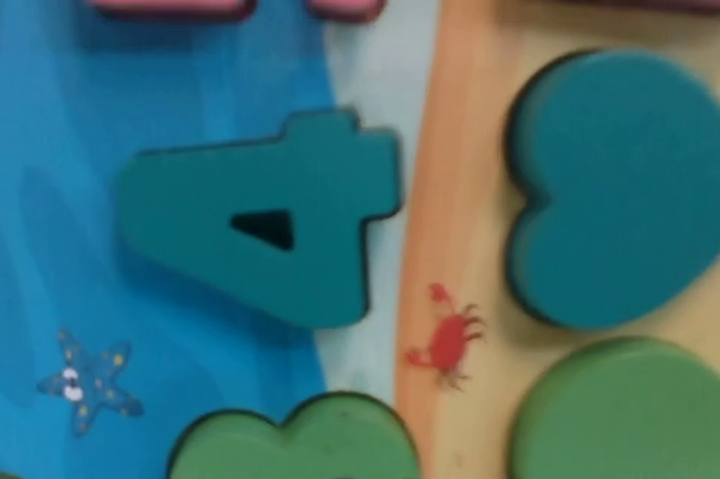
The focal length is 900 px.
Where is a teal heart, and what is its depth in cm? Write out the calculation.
Position in the image: (640, 175)
Edges: (523, 91), (689, 283)
Size in pixels = sqrt((689 - 523)^2 + (283 - 91)^2) = 254 px
Physical size: about 3.6 cm
Distance from the camera = focal length * physical size / size in pixels = 900 * 3.6 / 254 = 12.8 cm
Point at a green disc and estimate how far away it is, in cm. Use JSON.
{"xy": [627, 442], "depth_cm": 14.0}
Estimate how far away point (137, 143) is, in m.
0.13
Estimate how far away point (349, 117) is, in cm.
12.1
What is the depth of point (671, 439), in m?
0.14
